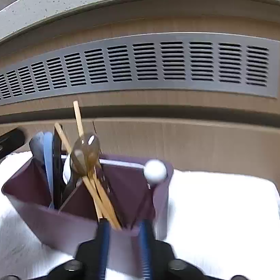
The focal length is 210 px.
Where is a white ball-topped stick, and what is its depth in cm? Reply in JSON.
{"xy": [155, 171], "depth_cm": 18.6}
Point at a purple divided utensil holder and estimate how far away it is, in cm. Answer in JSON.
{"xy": [71, 228], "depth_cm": 18.9}
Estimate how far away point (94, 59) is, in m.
0.27
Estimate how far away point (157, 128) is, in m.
0.32
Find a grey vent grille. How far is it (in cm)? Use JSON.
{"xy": [136, 65], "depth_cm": 25.9}
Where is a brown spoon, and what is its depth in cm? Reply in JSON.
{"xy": [86, 150], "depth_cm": 20.9}
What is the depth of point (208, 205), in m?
0.28
